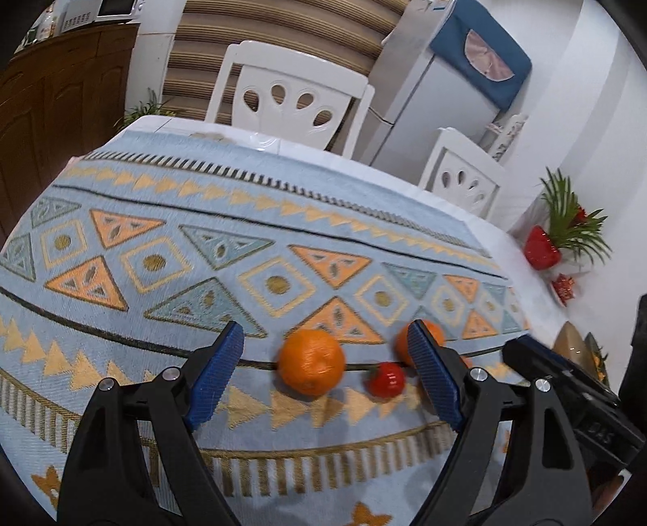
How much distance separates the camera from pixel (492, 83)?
73.5 cm
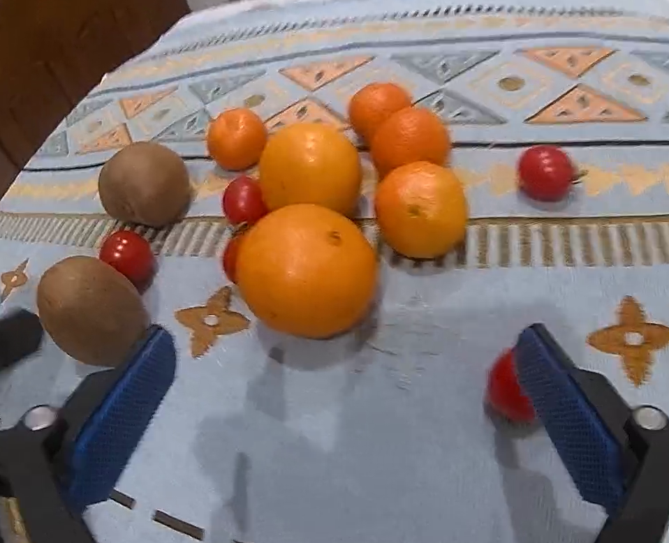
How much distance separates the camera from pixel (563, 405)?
8.5 cm
